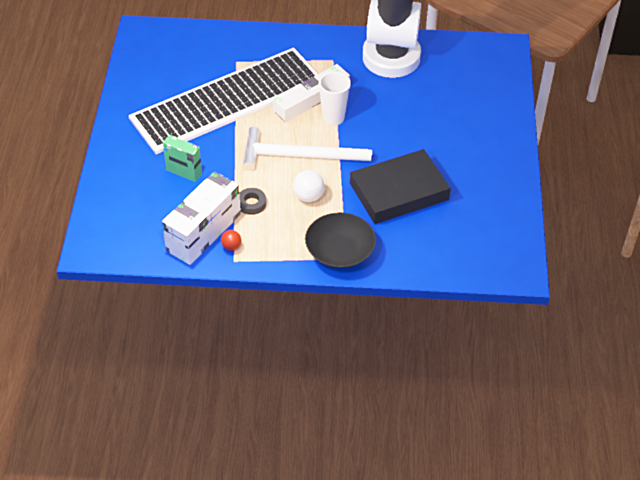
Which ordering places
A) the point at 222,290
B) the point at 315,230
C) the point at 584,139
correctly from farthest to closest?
the point at 584,139
the point at 222,290
the point at 315,230

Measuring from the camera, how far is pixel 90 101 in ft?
12.261

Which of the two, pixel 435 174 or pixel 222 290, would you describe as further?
pixel 222 290

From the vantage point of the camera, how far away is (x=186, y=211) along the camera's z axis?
2.414 metres

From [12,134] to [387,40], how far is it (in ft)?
4.633

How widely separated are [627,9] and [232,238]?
1874 mm

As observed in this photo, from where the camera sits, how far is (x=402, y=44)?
275.1 centimetres

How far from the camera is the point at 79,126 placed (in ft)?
12.031

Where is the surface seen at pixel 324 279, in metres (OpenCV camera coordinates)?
(0.009, 0.080, 2.428)

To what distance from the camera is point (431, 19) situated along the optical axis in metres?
3.411

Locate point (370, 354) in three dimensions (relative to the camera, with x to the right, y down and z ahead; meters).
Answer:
(0.132, 0.298, 3.142)

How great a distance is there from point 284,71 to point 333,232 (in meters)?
0.493

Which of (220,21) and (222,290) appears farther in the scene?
(222,290)

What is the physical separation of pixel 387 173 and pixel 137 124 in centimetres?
57.5

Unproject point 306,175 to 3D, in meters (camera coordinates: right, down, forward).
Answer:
(-0.028, -0.135, 2.518)

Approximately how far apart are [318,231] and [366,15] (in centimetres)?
170.0

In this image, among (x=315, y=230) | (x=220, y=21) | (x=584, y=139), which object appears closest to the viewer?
(x=315, y=230)

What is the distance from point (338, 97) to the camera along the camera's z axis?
263.1 cm

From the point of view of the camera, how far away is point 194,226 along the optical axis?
7.839 feet

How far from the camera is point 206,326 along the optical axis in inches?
125.75

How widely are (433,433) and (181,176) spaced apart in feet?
3.060

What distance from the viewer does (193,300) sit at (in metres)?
3.249
